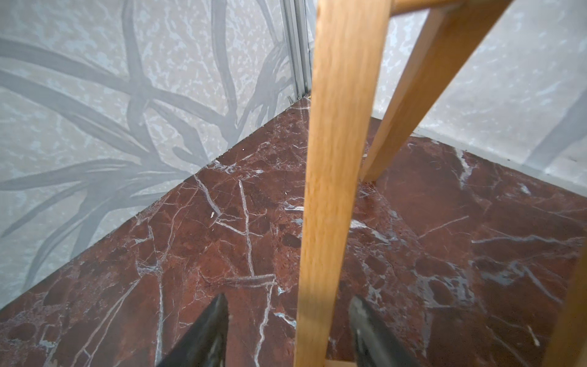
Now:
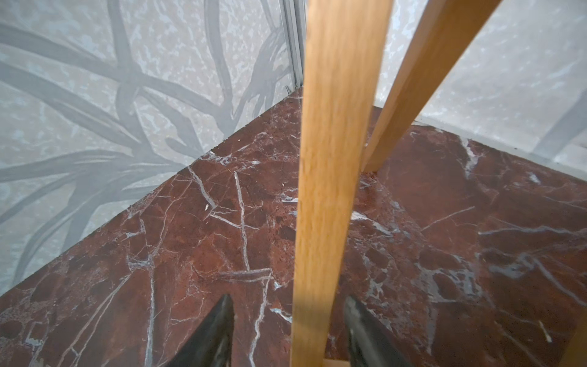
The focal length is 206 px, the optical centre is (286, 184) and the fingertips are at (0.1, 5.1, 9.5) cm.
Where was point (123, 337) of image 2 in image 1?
[133, 339]
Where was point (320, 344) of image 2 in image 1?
[323, 345]
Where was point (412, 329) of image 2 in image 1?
[409, 333]
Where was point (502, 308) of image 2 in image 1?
[493, 313]
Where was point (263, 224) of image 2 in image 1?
[267, 231]
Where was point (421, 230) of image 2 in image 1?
[418, 238]
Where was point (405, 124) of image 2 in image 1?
[404, 135]
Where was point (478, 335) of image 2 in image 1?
[470, 339]
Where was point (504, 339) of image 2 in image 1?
[495, 342]
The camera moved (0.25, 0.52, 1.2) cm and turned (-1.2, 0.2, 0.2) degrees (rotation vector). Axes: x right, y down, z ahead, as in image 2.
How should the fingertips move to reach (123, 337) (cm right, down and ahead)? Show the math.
Same point in image 1: (133, 339)
Lens distortion: small
With the camera's turn undone = (133, 339) rotated by (1.2, -0.2, -0.2) degrees = (135, 333)
Disparity in x = 135 - 123 = 12 px
Pixels from centre = 135 - 286 = -151 px
Depth = (focal length * move right - pixels from centre * move ahead) / disparity = (206 * 0.25 - (-151) * 1.2) / 12 = (51.5 - (-181.2)) / 12 = 232.7 / 12 = 19.4 cm
Right of the camera ≈ -15.5 cm
Down from the camera ≈ 13.4 cm
From the fingertips = (right, down, depth) - fingertips = (-15.5, 13.4, 19.4) - (0.1, 5.1, 9.5) = (-15.6, 8.3, 9.9) cm
Between the fingers? no
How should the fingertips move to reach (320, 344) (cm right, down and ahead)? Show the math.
Same point in image 1: (323, 345)
Lens distortion: small
With the camera's turn undone = (323, 345) rotated by (1.2, -0.2, -0.2) degrees = (322, 338)
Disparity in y = 338 - 344 = -6 px, too small to triangulate
Depth by eye ≈ 10.8 cm
Right of the camera ≈ 1.8 cm
Down from the camera ≈ 7.8 cm
From the fingertips = (right, down, depth) - fingertips = (1.8, 7.8, 10.8) - (0.1, 5.1, 9.5) = (1.7, 2.7, 1.3) cm
Between the fingers? no
